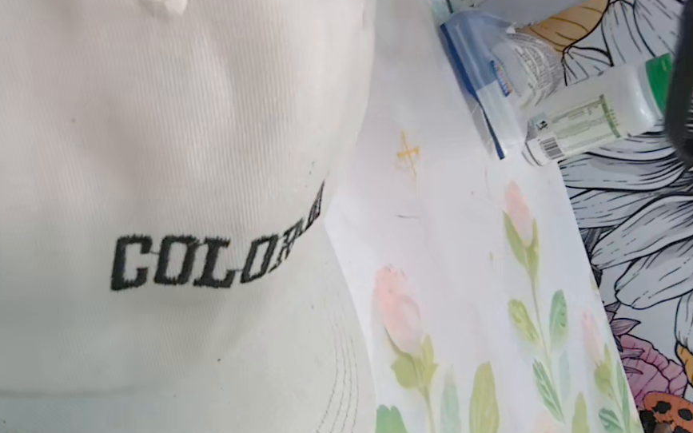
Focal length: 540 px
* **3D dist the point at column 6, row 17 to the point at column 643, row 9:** 56.9 cm.
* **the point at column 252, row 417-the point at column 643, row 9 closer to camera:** The point at column 252, row 417.
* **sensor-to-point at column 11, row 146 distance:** 8.8 cm.
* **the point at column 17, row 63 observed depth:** 8.6 cm.
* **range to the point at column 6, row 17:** 8.3 cm.
